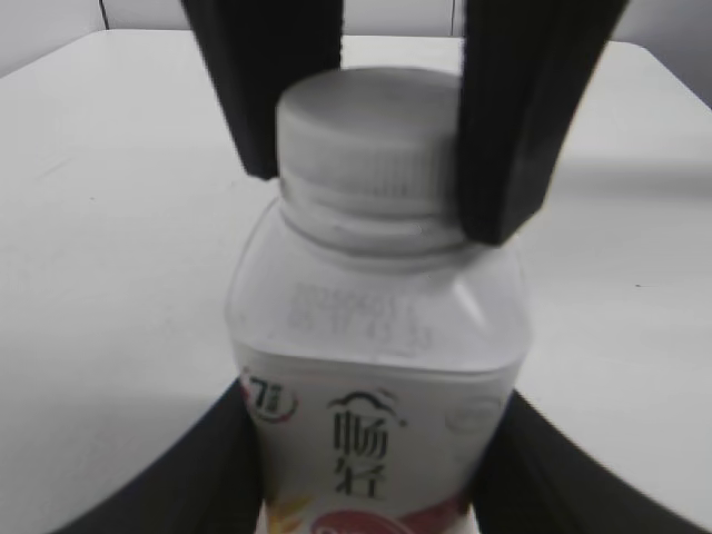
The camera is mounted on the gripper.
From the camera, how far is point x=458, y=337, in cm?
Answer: around 8.4 centimetres
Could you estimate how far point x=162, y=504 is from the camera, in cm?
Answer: around 7.2 centimetres
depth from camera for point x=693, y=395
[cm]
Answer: around 20.3 centimetres
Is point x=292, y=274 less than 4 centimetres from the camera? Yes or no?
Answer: no
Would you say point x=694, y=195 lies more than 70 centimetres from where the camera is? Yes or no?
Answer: no
